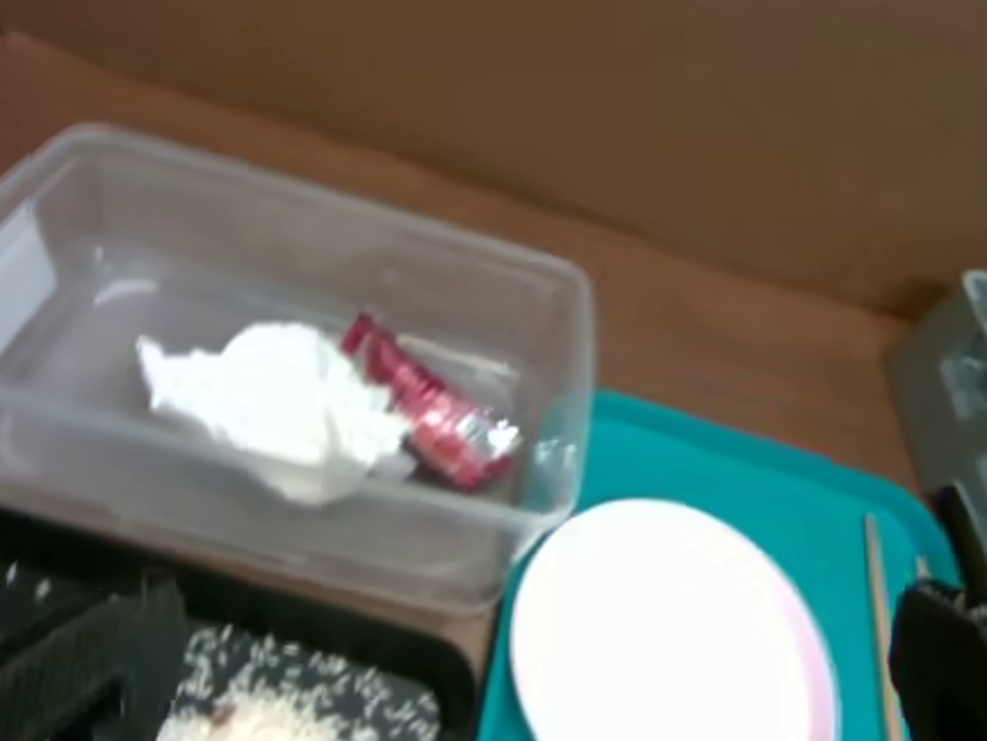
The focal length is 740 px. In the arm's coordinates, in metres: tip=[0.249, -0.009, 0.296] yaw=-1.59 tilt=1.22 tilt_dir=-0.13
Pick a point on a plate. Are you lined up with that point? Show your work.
Plate: at (669, 655)
Where the gripper would land if it went straight down: below the image
Gap right in the image ≈ 0.167 m
Gap up in the image ≈ 0.117 m
Image right, in the arm's axes = (cos(yaw), sin(yaw)) = (cos(-1.59), sin(-1.59)) = (-0.019, -1.000)
Image up, in the arm's axes = (-sin(yaw), cos(yaw)) = (1.000, -0.019)
Move = gap right × image right + gap up × image up = 0.167 × (-0.019, -1.000) + 0.117 × (1.000, -0.019) = (0.114, -0.169) m
New position = tip + move = (0.249, -0.009) + (0.114, -0.169) = (0.363, -0.178) m
Distance to move = √(0.114² + (-0.169)²) = 0.204 m
Lined up (within 0.02 m)? 0.204 ≥ 0.02, so no
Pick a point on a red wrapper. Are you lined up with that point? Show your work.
Red wrapper: at (461, 438)
Where the gripper would land if it went straight down: below the image
Gap right in the image ≈ 0.034 m
Gap up in the image ≈ 0.224 m
Image right, in the arm's axes = (cos(yaw), sin(yaw)) = (cos(-1.59), sin(-1.59)) = (-0.019, -1.000)
Image up, in the arm's axes = (-sin(yaw), cos(yaw)) = (1.000, -0.019)
Move = gap right × image right + gap up × image up = 0.034 × (-0.019, -1.000) + 0.224 × (1.000, -0.019) = (0.223, -0.038) m
New position = tip + move = (0.249, -0.009) + (0.223, -0.038) = (0.472, -0.047) m
Distance to move = √(0.223² + (-0.038)²) = 0.226 m
Lined up (within 0.02 m)? 0.226 ≥ 0.02, so no
